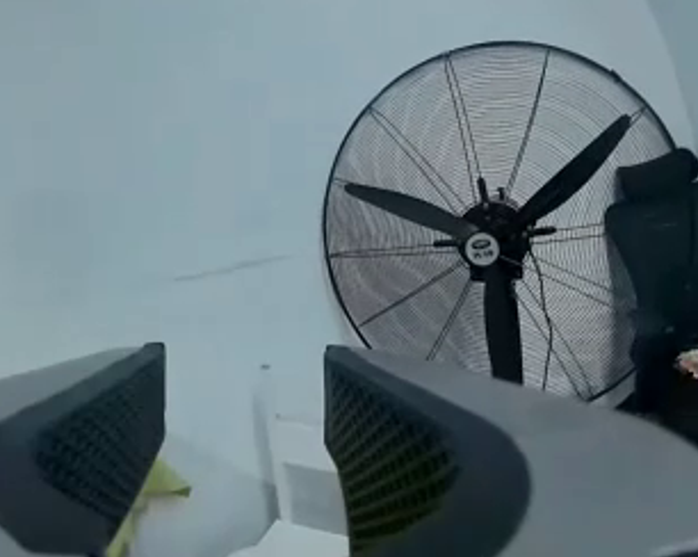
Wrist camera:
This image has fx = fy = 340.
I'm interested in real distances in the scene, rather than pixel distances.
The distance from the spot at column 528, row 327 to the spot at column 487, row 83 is 55.0 cm.
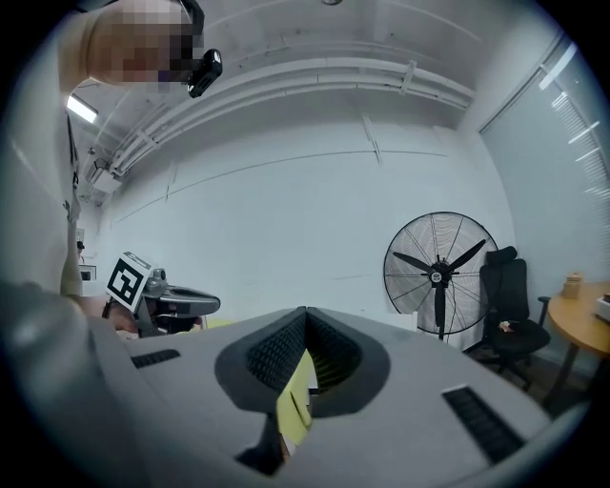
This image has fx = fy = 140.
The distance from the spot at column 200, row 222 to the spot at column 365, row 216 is 155.6 cm.
